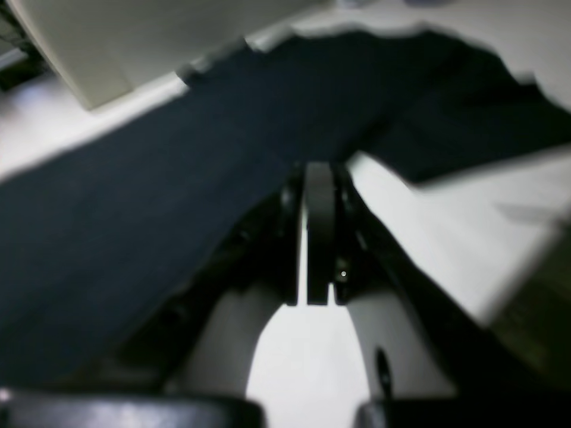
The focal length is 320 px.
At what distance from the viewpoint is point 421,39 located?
52.4 centimetres

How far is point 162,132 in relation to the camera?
564 millimetres

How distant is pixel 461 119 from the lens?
334 mm

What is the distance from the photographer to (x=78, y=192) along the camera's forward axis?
48.4cm

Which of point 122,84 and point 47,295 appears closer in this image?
point 47,295

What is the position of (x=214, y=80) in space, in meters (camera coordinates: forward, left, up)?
(0.698, 0.147, 0.280)

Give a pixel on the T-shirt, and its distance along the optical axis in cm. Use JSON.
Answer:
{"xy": [137, 197], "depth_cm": 42.5}

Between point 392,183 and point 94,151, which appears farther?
point 94,151

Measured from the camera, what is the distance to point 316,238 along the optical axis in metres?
0.09

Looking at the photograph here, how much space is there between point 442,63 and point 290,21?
57.5cm

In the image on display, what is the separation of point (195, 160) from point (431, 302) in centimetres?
42.6

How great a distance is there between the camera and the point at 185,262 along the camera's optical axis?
0.30 metres

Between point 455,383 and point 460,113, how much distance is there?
1.206 ft

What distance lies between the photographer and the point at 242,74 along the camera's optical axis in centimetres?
66.9

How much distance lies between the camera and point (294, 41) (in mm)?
723

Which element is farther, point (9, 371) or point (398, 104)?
point (398, 104)

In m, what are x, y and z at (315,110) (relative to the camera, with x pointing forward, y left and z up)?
(0.453, -0.043, 0.146)

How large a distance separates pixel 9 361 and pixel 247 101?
445 mm
